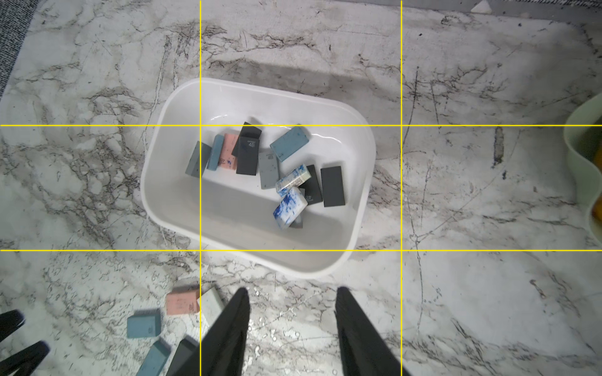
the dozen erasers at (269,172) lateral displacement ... left 33 millimetres
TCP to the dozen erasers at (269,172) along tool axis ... 186 millimetres
